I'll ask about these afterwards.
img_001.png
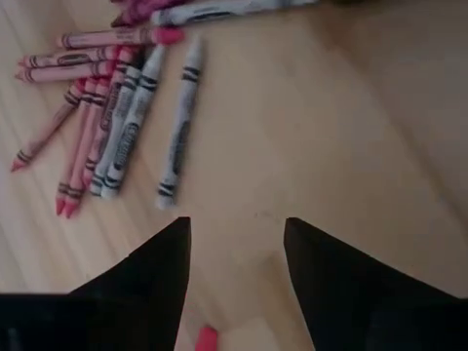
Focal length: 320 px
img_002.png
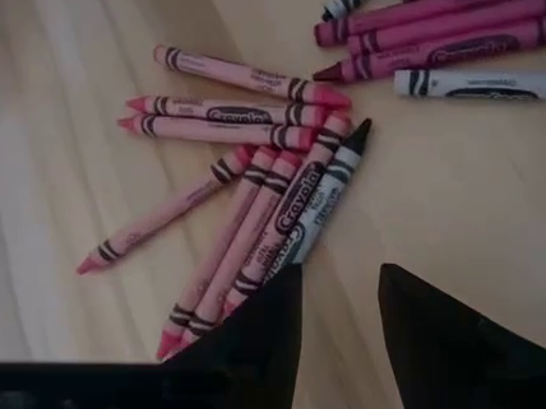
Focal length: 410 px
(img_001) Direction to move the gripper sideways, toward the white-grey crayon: left.
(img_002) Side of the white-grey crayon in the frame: right.
